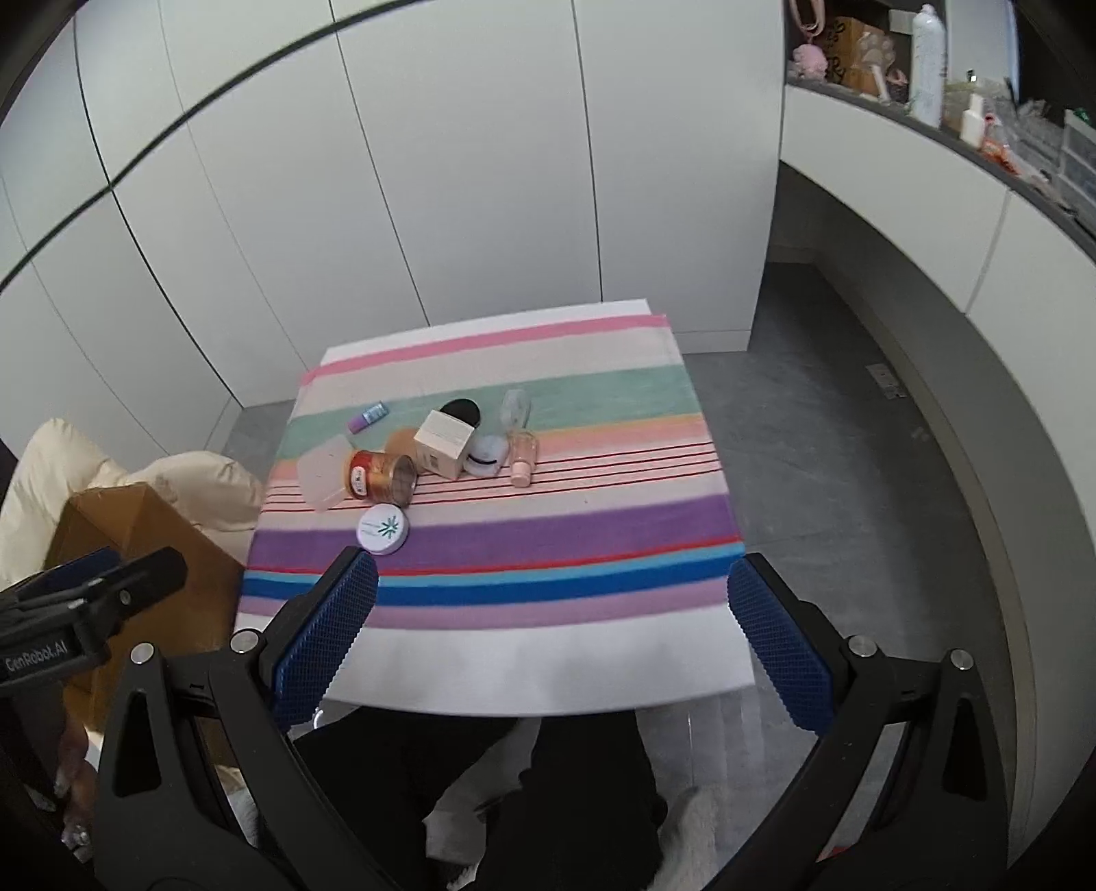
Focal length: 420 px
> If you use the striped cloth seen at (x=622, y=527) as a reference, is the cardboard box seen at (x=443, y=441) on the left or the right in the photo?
Left.
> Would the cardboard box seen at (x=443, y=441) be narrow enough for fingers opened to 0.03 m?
Nope.
